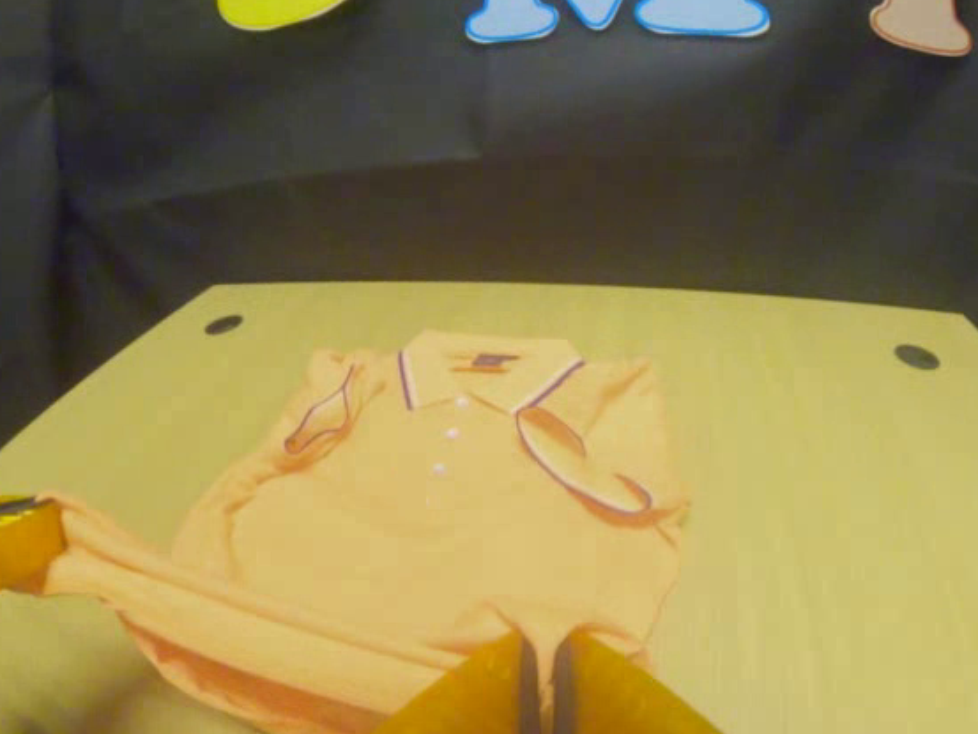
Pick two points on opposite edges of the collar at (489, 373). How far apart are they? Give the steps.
Real size ≈ 15.1 cm
Edges: (399, 367), (563, 378)
Apparent size = √((563 - 399)² + (378 - 367)²) = 164 px
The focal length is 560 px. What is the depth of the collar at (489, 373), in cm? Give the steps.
Depth = focal length × real size / apparent size = 560 × 15.1 / 164 = 51.6 cm
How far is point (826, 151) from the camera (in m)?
0.539
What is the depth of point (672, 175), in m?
0.594
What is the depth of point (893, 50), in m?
0.438
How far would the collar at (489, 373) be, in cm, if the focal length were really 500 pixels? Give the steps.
Depth = focal length × real size / apparent size = 500 × 15.1 / 164 = 46.0 cm
